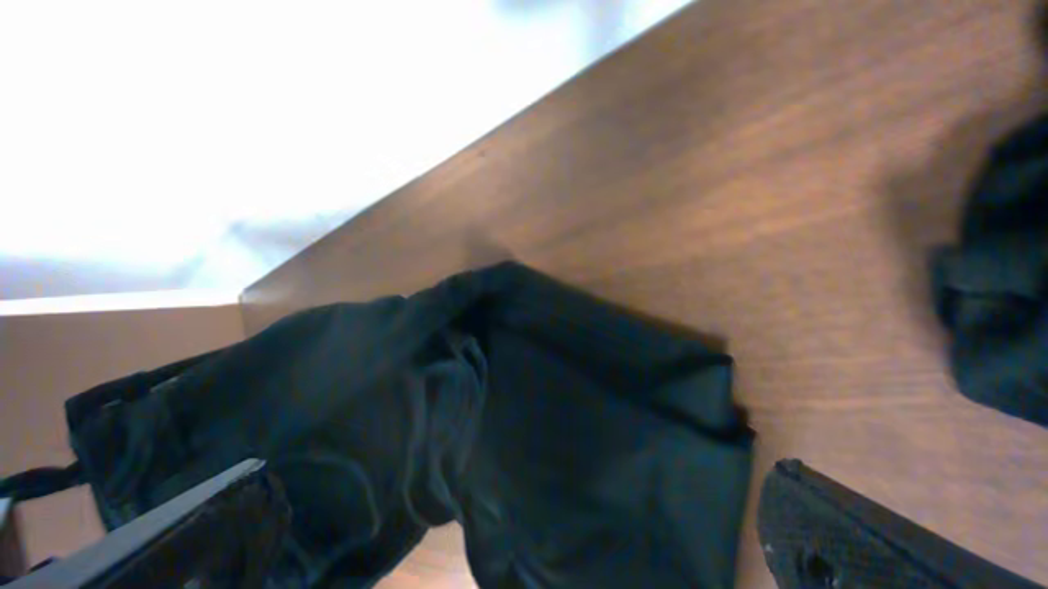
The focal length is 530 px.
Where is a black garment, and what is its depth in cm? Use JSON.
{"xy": [991, 270], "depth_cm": 18.6}
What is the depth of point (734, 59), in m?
0.295
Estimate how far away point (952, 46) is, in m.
0.226
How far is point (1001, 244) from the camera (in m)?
0.183
